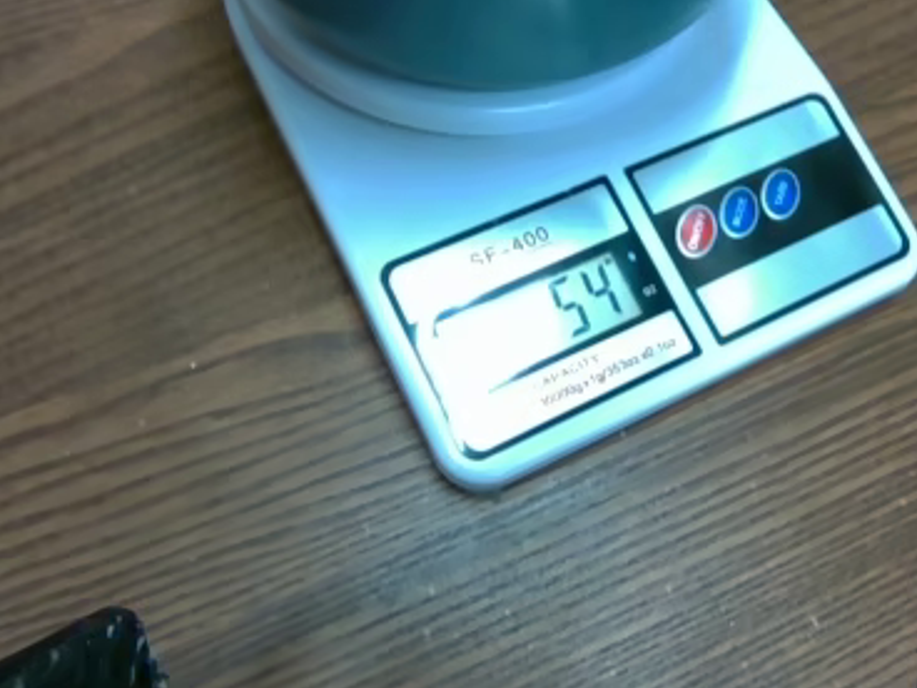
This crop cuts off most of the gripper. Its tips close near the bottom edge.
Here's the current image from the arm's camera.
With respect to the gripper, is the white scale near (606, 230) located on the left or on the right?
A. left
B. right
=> B
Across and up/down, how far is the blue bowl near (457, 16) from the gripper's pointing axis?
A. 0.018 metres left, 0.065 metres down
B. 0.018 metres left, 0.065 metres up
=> B
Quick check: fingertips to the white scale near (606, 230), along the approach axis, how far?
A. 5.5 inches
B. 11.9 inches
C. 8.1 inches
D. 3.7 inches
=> A
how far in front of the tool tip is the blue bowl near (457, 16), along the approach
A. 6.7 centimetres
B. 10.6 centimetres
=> B
